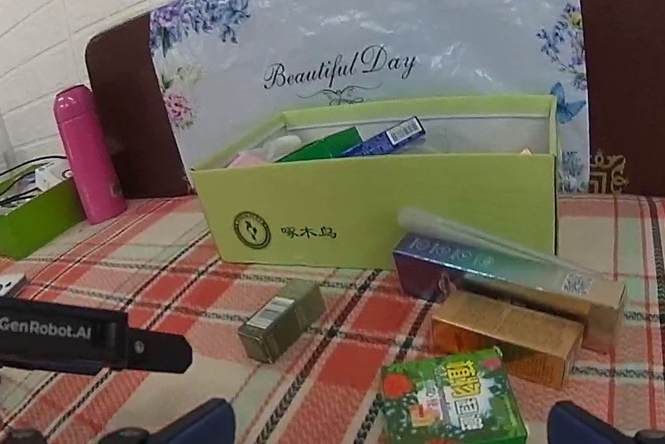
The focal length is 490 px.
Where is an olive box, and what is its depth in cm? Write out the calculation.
Position in the image: (283, 320)
Opposite edges: (246, 354), (319, 284)
Size in pixels = √((319 - 246)² + (354 - 284)²) = 101 px
True size ≈ 6.6 cm
Distance from the camera = focal length × true size / size in pixels = 490 × 6.6 / 101 = 32.0 cm
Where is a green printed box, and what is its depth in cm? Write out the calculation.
Position in the image: (452, 412)
Opposite edges: (384, 424), (516, 402)
Size in pixels = √((516 - 384)² + (424 - 402)²) = 134 px
True size ≈ 6.1 cm
Distance from the camera = focal length × true size / size in pixels = 490 × 6.1 / 134 = 22.3 cm
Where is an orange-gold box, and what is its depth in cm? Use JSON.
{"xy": [510, 337], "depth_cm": 25.1}
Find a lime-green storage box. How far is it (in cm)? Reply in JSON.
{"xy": [388, 216], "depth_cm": 33.1}
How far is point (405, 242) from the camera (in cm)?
31.5
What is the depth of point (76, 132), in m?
0.541
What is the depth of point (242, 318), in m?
0.338
